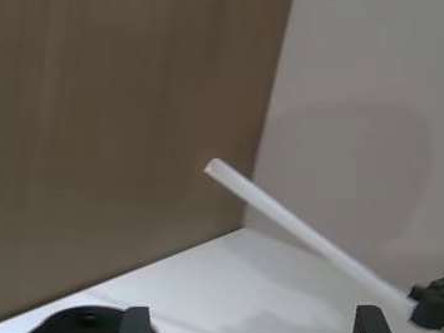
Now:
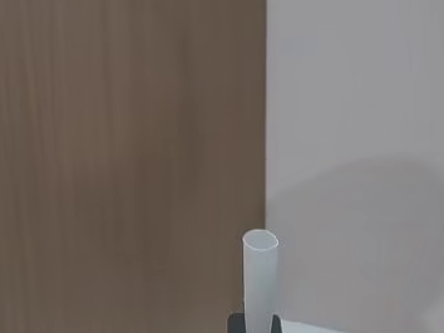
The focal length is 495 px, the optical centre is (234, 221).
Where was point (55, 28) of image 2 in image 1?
out of view
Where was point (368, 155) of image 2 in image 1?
[365, 93]
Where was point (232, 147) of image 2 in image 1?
[248, 57]
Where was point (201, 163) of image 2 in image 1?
[219, 59]
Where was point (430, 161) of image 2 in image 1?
[418, 109]
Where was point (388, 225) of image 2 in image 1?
[368, 161]
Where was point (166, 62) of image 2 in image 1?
out of view
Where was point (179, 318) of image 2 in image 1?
[171, 191]
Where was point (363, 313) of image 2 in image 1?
[328, 237]
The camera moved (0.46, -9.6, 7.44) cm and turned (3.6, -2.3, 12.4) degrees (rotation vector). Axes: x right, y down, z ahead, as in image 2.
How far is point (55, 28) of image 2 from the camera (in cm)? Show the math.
Match in image 1: out of view, so can't triangulate
Depth by eye ≈ 37.0 cm
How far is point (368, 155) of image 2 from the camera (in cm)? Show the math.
Match in image 1: (365, 93)
Lens distortion: small
With the camera's turn undone = (365, 93) rotated by (-3.6, 2.3, -12.4) degrees = (357, 97)
Parallax in y = 97 - 155 = -58 px
Pixels from centre = 97 - 221 = -124 px
Depth = (focal length × move down - pixels from centre × move ahead) / parallax = (495 × (-9.6) - (-124) × 7.44) / (-58) = (-4752 - (-922.56)) / (-58) = -3829.44 / (-58) = 66.0 cm
